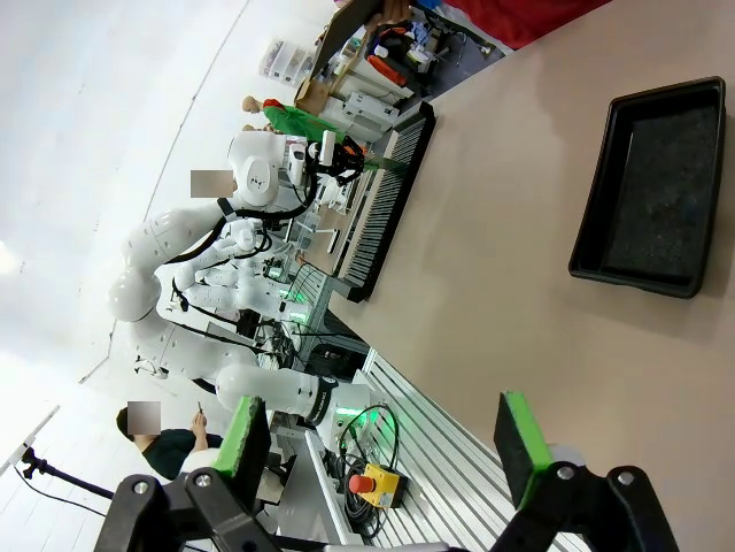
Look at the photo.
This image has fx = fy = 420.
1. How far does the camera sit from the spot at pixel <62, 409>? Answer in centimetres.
324.6 centimetres
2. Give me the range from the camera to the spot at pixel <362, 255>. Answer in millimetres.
974 millimetres
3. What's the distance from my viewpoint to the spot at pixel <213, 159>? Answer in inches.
199.6 inches
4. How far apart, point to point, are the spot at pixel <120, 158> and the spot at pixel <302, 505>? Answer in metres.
5.201 metres
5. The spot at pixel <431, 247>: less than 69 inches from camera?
yes
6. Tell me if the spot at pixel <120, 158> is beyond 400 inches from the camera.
no
